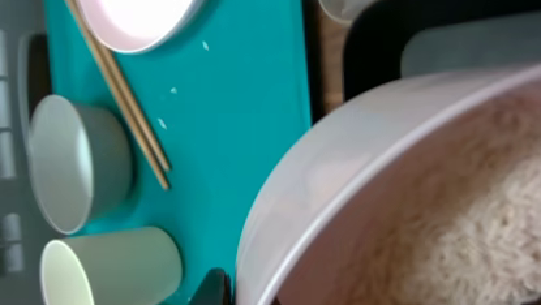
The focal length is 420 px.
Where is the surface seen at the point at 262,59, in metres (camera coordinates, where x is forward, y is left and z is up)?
(0.264, 0.005, 0.058)

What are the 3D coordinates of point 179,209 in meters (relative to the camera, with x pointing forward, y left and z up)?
(0.327, 0.072, -0.044)

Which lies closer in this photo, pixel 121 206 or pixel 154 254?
pixel 154 254

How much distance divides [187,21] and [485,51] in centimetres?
19.4

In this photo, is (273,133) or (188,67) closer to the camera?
(273,133)

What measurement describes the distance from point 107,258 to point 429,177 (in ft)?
0.741

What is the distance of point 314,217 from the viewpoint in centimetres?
7.1

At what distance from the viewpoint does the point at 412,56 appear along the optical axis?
0.684 feet

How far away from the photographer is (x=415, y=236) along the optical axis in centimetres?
14.7

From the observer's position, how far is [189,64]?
1.000 ft

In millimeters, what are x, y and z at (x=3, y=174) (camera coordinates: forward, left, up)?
(408, 272, -22)

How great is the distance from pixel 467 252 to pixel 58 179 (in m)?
0.370

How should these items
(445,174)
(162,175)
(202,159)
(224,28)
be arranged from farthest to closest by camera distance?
(162,175)
(202,159)
(224,28)
(445,174)

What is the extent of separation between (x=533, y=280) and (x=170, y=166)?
0.813 ft

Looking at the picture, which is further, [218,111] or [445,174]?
[218,111]

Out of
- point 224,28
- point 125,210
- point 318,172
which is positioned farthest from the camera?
point 125,210

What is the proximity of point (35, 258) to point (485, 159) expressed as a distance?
1.452ft

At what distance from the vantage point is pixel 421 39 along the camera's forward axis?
0.205m

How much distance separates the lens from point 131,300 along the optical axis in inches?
11.46

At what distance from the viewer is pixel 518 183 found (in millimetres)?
139

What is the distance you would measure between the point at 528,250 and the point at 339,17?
5.57 inches

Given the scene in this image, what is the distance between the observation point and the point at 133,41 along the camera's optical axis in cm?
33.1

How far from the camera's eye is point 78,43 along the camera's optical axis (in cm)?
40.4
